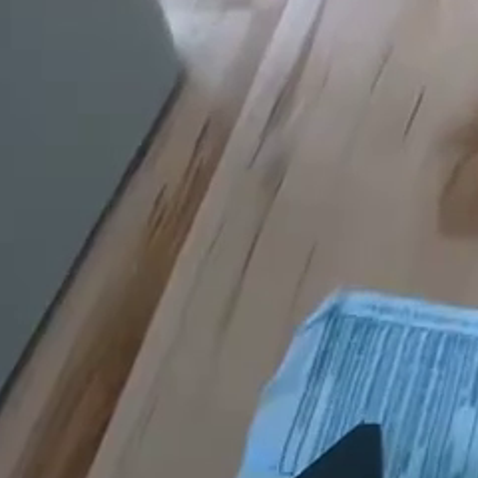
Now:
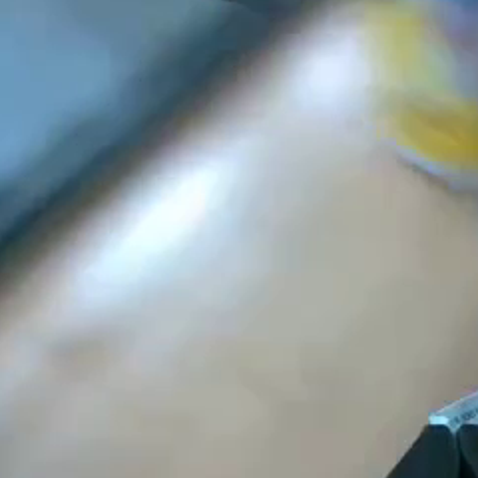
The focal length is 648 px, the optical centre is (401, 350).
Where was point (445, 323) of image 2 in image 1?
out of view
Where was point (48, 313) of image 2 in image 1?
out of view
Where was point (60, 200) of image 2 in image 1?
out of view
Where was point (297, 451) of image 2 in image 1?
out of view
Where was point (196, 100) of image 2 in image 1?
out of view
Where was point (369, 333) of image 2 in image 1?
out of view
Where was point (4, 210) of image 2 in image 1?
out of view
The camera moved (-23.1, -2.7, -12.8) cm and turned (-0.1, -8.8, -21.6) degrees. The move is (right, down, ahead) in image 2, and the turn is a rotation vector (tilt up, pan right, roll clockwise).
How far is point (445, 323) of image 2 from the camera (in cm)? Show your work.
In image 1: out of view, so can't triangulate
Depth ≈ 30.6 cm
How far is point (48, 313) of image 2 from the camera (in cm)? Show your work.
In image 1: out of view, so can't triangulate
Depth ≈ 33.2 cm
